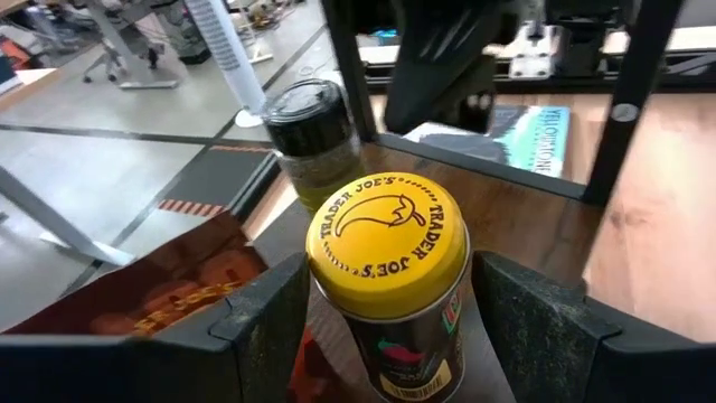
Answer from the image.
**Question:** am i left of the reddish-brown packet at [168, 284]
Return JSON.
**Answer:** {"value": false}

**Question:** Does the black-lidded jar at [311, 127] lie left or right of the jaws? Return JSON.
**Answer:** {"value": "left"}

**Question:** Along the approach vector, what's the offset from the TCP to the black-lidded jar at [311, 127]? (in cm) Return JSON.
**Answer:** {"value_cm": 8.4}

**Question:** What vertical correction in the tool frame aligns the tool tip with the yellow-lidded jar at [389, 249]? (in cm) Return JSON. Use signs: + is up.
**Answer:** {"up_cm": 1.1}

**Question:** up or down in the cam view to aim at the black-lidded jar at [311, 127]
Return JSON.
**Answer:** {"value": "up"}

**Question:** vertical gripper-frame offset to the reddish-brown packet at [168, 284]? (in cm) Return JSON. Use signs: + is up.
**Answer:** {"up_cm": -0.6}

